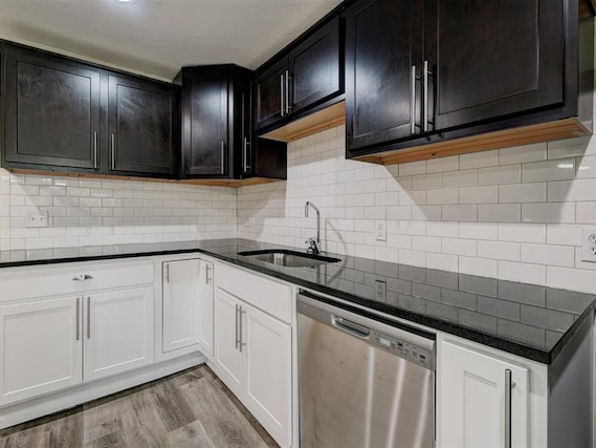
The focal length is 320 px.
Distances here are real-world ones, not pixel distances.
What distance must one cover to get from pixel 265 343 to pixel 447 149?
1.27 metres

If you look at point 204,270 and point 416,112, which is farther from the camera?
point 204,270

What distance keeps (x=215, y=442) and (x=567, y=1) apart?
227cm

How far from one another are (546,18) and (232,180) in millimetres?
2092

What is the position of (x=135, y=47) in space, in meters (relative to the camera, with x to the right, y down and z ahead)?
(-1.14, -1.24, 2.22)

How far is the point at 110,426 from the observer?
5.89 feet

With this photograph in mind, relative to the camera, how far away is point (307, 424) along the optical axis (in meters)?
1.39

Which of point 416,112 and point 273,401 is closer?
point 416,112

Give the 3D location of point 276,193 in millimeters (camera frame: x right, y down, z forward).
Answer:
(-188, -259, 2700)

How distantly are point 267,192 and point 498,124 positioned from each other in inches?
78.4

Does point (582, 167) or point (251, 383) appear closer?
point (582, 167)

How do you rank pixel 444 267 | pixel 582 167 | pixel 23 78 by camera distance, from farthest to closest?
pixel 23 78
pixel 444 267
pixel 582 167

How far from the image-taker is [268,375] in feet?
5.28

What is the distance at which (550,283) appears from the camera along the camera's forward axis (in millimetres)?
1185

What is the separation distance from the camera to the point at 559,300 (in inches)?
40.5

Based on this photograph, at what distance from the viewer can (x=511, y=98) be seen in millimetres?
988

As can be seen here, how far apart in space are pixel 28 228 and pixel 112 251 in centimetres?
66

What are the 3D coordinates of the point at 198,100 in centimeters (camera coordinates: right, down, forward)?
(-79, -97, 250)

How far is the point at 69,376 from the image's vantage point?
1928 millimetres

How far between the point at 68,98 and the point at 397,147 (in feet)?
7.13

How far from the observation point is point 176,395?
209cm

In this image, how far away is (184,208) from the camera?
2.93 m

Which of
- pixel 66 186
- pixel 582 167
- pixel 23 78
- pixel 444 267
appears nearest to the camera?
pixel 582 167
